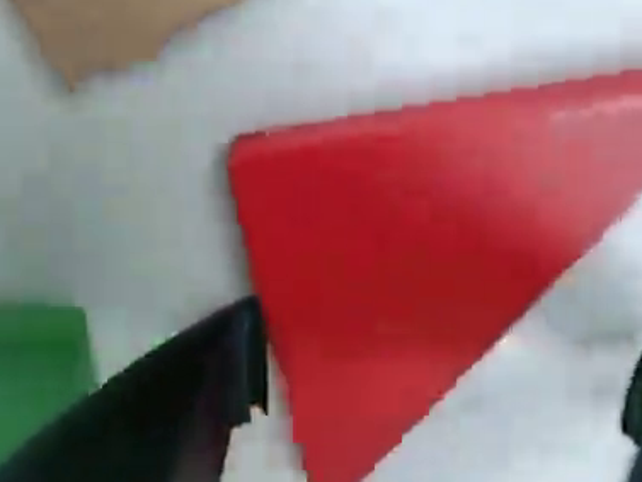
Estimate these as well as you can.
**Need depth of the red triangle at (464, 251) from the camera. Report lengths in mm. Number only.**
111

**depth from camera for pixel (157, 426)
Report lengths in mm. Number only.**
96

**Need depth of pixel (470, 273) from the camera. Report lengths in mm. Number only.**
113

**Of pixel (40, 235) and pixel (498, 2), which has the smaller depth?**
pixel (498, 2)

